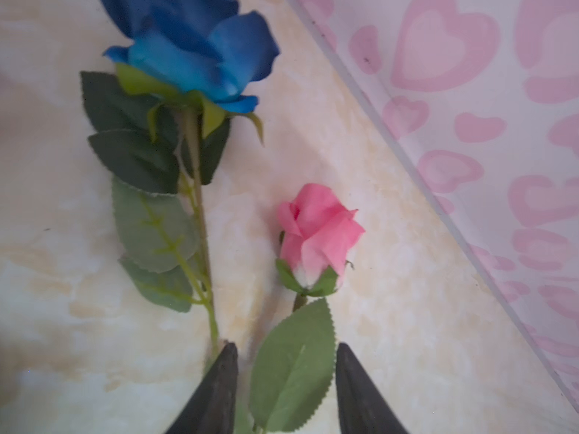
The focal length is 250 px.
Input: What is the direct line distance between the dark blue rose near <192, 51> and the pink rosebud near <317, 236>? In mm, please.
Output: 97 mm
Input: What depth would a depth sensor at the camera report for the dark blue rose near <192, 51>? In mm, please.
Output: 98 mm
Input: What depth does the camera see the pink rosebud near <317, 236> at? In mm, please.
Output: 135 mm
Input: What distance separates the surface at <387, 23> from the camera? In mm, please.
Output: 202 mm
Input: Which is nearer to the camera, would you say: the surface at <78, 215> or the surface at <285, 179>?
Output: The surface at <78, 215>
